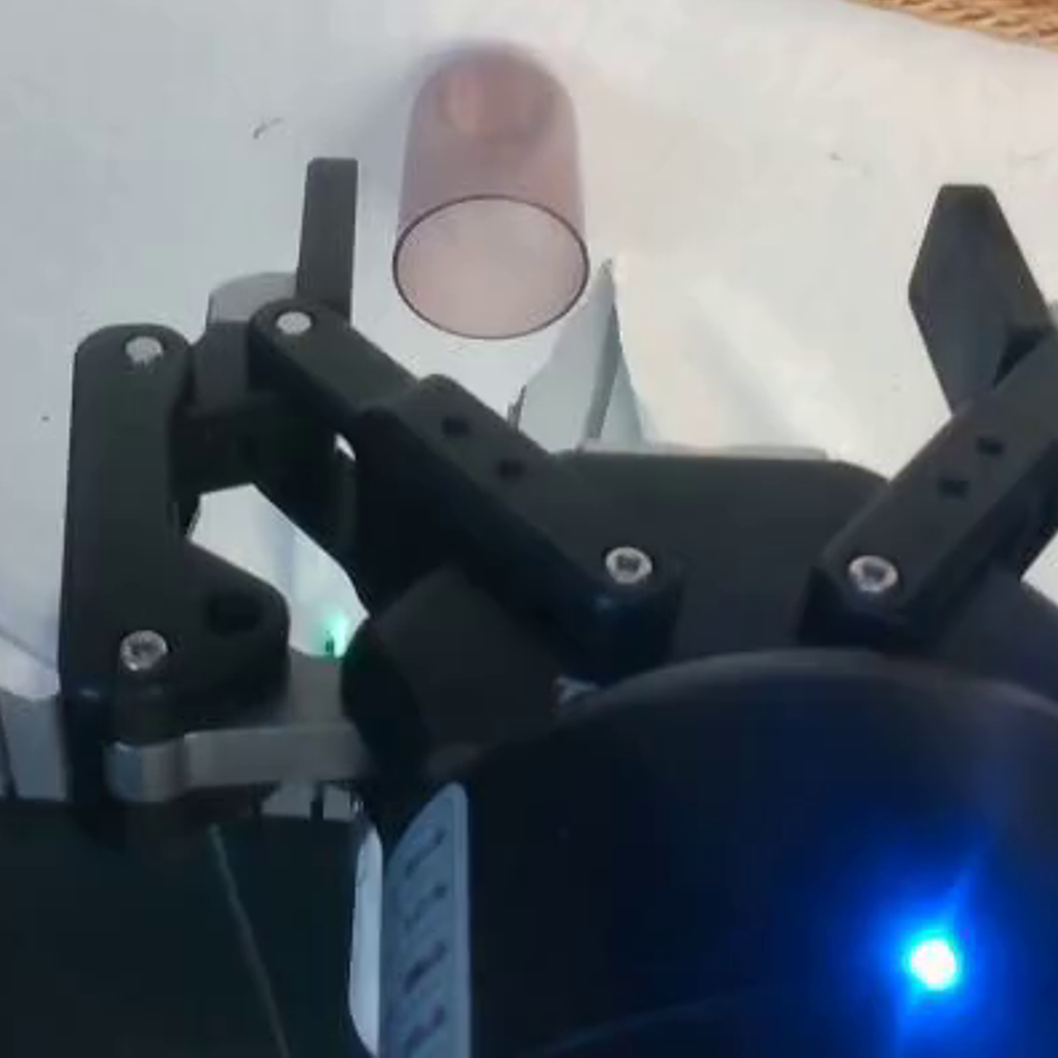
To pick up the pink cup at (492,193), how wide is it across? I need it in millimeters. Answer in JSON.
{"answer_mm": 63}
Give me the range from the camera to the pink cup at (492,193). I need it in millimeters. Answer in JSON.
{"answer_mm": 551}
